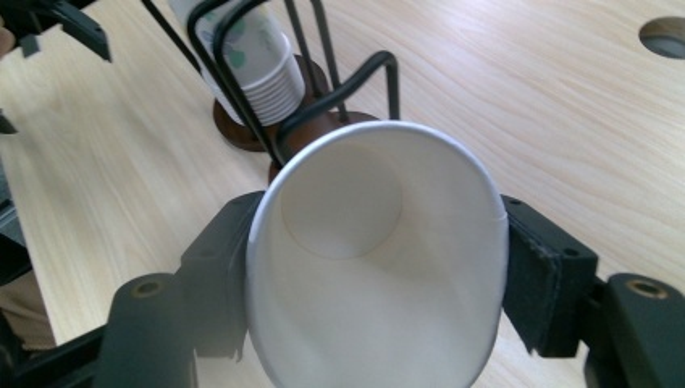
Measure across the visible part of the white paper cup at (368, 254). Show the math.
Real span ~ 6.0 cm
Edges: (247, 254), (506, 254)
Apparent span = 506 - 247 = 259 px
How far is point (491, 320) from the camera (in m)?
0.09
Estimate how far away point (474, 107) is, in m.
0.28
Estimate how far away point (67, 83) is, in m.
0.39
